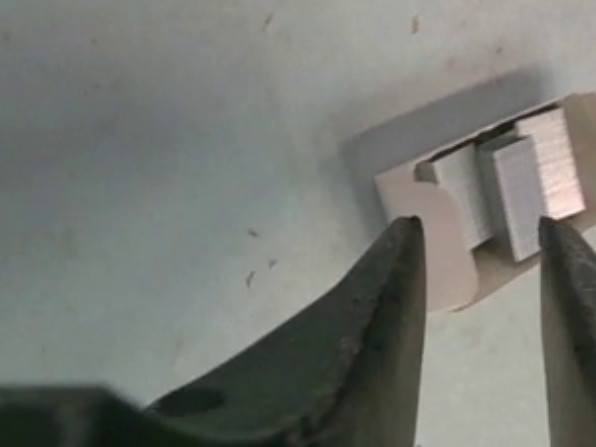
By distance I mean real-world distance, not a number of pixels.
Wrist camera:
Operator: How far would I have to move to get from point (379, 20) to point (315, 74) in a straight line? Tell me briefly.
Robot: approx 0.8 in
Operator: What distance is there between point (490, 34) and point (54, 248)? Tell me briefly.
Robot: Approximately 4.2 in.
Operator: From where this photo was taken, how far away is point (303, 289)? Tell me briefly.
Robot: Estimated at 6.9 in.
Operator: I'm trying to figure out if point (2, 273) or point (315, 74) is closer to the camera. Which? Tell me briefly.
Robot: Point (2, 273) is closer to the camera.
